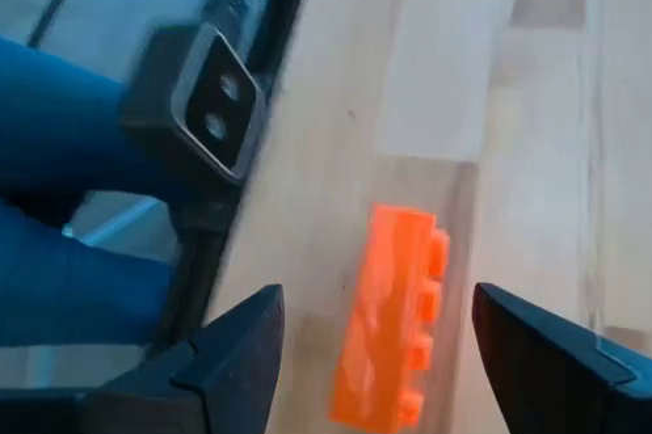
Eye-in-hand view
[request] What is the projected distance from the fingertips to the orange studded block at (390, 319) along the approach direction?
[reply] Approx. 8 mm.
